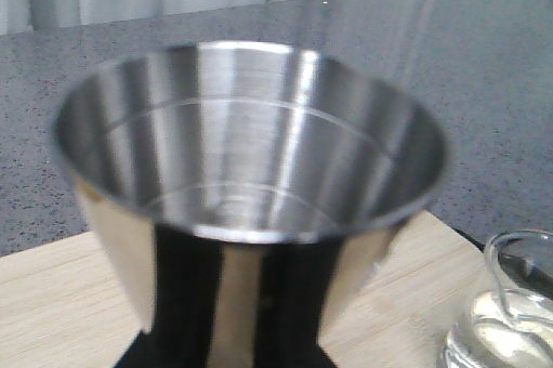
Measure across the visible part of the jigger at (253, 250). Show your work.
Physical size ≈ 4.2 cm
Edges: (126, 292), (434, 193)
Size in the image = √((434 - 126)² + (292 - 193)²) = 324 px
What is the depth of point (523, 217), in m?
0.34
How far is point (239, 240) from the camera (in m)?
0.05
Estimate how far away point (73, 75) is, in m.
0.46
